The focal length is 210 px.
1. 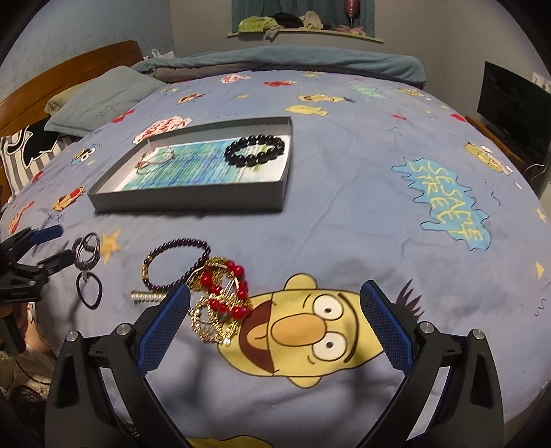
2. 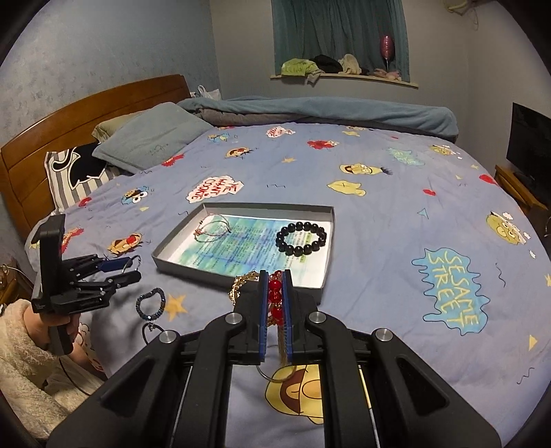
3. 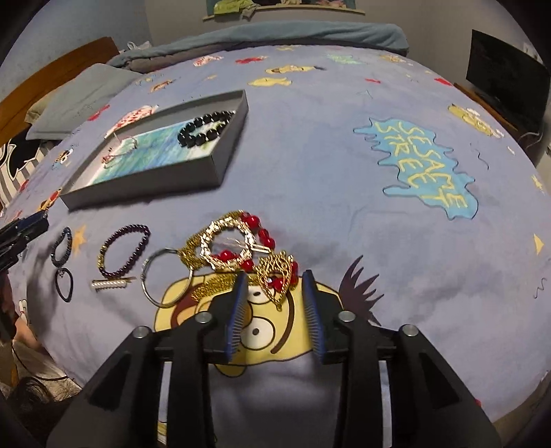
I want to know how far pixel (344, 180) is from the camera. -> Around 0.179 metres
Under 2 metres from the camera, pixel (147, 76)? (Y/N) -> Y
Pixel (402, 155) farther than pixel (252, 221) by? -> Around 0.039 metres
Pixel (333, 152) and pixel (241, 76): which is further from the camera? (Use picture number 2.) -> Pixel (241, 76)
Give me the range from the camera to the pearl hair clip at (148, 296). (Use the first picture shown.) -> Around 0.158 metres
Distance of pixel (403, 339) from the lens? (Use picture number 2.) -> Around 0.191 metres
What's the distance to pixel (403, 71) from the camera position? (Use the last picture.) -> Around 0.432 metres
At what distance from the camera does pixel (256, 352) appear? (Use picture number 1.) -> Around 0.130 metres
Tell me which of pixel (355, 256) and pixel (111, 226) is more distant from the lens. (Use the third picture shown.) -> Pixel (111, 226)
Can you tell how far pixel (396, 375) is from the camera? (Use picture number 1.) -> Around 0.100 metres
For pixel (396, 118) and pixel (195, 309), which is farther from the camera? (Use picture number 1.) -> Pixel (396, 118)
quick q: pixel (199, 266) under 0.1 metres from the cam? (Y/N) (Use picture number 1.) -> N
